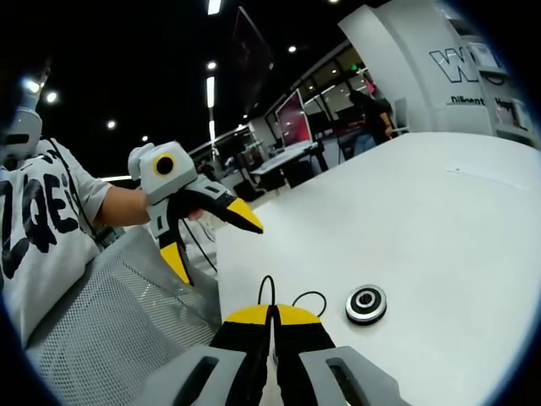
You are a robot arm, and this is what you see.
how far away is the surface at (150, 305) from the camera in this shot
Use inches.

About 7.2in from the camera.

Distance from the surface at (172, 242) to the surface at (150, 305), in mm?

Roughly 121mm.

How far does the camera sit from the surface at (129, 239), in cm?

The depth is 22.6cm.

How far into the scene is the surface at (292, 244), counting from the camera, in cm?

The camera is 32.8cm from the surface at (292, 244).

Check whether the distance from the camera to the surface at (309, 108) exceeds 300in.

no

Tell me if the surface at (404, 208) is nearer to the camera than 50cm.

yes

